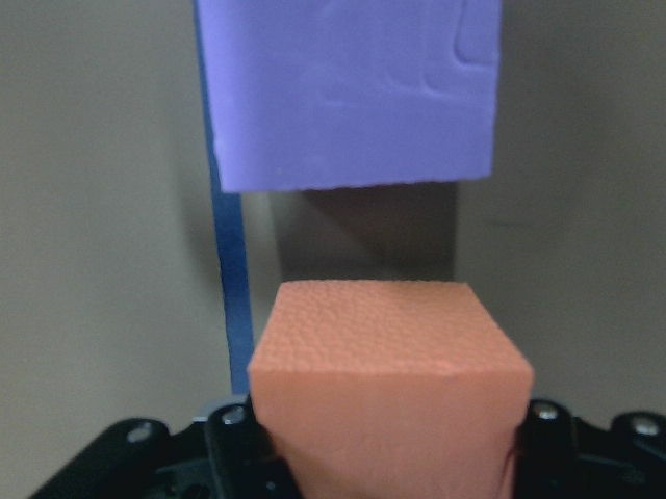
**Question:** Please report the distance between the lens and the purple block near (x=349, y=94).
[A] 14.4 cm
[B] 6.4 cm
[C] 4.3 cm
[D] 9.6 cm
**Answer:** [D]

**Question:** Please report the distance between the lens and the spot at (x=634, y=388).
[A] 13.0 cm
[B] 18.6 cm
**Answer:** [B]

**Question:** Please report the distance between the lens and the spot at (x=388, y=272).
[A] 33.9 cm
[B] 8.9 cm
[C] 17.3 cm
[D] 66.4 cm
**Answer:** [C]

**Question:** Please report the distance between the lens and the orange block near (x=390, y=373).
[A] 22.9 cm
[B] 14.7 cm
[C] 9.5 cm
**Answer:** [C]

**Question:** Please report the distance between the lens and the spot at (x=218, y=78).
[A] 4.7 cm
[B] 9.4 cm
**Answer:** [B]

